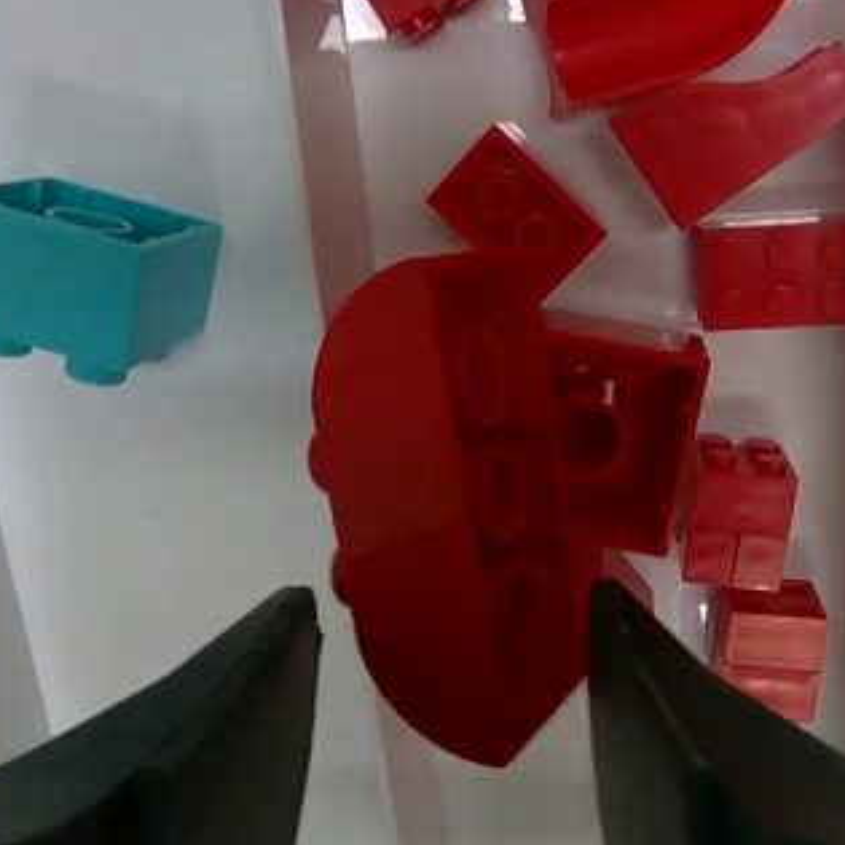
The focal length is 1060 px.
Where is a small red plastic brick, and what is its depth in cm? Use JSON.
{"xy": [502, 199], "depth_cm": 16.4}
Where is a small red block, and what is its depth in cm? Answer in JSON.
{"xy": [706, 138], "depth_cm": 15.3}
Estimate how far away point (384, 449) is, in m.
0.123
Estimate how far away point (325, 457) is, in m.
0.128
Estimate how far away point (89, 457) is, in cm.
19.8
